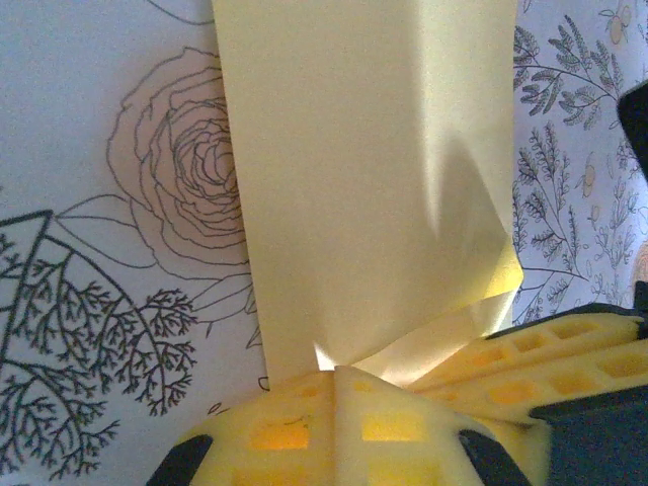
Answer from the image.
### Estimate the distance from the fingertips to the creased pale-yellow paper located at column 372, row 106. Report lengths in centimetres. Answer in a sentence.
From the end effector fingertips to the creased pale-yellow paper it is 6.6cm.

